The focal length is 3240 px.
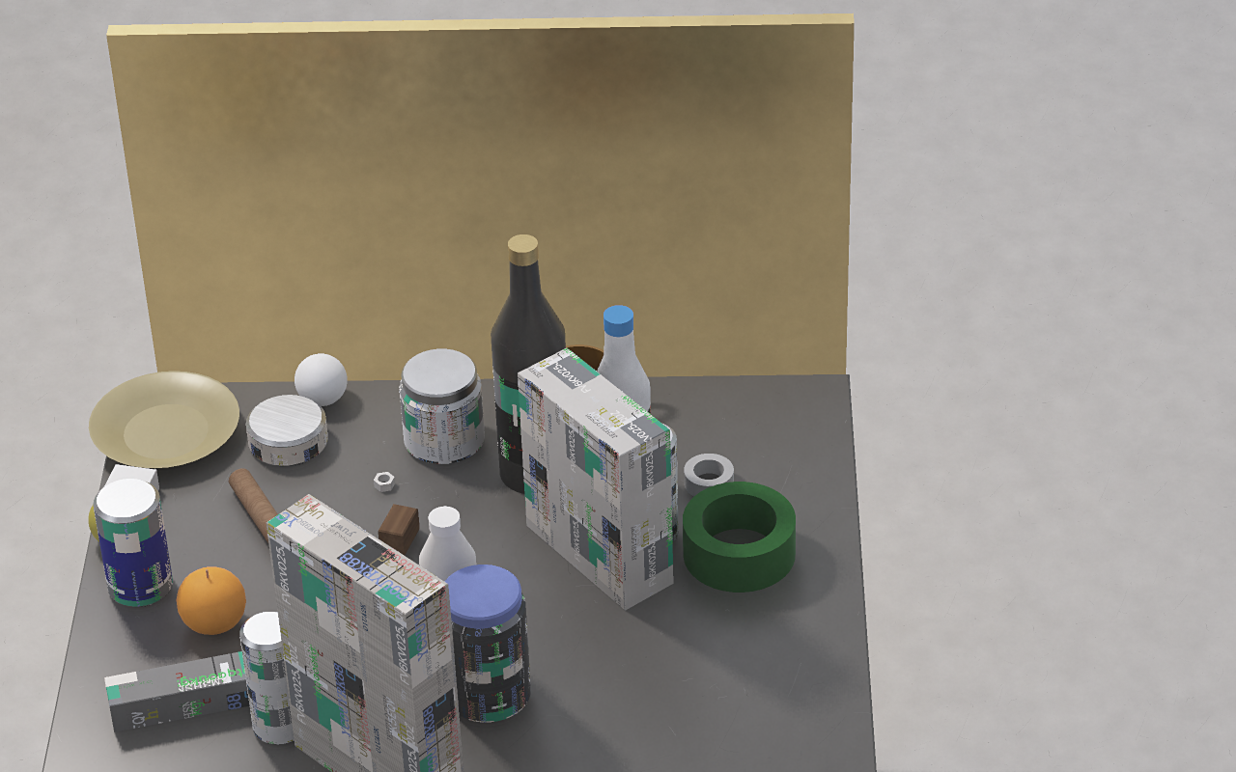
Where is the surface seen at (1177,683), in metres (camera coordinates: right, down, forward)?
(0.760, 0.405, 4.408)

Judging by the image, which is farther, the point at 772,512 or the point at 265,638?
the point at 772,512

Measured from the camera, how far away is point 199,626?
321.1 centimetres

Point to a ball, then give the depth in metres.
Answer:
[321, 379], 3.474 metres

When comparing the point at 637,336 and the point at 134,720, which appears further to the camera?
the point at 637,336

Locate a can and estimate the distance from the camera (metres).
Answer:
(287, 430), 3.428 metres

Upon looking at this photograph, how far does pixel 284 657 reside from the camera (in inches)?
119.79

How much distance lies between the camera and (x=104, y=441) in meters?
3.452

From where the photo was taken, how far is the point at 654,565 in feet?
10.645

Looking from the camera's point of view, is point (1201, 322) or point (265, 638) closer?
point (265, 638)

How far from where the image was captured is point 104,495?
126.94 inches

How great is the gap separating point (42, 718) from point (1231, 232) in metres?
2.047

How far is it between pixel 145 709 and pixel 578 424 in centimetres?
50.2

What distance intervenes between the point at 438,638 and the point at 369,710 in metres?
0.130

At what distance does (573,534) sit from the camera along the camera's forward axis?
327.5cm

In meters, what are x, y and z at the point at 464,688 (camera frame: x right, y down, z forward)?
(-0.147, 0.290, 3.107)

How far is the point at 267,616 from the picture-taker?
3.067m

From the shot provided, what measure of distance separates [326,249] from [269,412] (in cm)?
34.0

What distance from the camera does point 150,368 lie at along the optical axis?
16.376 ft
